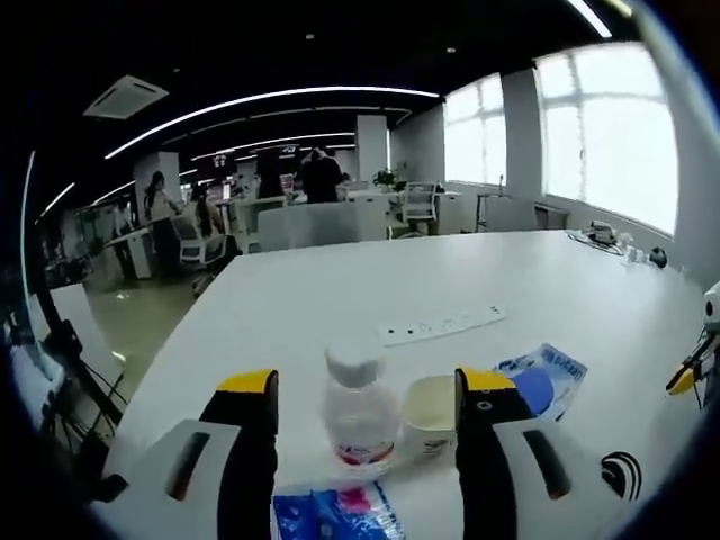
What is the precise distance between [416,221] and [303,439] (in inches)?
127.41

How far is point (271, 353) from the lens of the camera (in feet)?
1.182

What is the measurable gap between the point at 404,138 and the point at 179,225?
18.660 ft

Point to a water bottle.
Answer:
[360, 412]

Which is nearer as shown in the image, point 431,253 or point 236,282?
point 236,282

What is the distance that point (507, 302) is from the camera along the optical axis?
18.47 inches

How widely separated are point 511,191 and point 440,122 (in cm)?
239.8

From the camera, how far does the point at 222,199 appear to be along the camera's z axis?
9.378 feet

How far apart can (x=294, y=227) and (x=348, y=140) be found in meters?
5.503

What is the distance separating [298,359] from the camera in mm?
350

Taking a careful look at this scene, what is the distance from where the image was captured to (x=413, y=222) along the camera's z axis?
3250 millimetres

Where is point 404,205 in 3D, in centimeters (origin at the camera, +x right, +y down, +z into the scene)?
(50.8, -85.1, 313.7)

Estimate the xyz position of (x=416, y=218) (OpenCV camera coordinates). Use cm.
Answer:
(69.1, -68.2, 321.6)

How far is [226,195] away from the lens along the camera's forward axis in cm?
289.3

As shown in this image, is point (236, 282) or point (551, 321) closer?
point (551, 321)

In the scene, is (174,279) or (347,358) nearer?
(347,358)

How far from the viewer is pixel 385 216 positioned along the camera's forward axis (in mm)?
3181

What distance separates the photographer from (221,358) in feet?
1.107
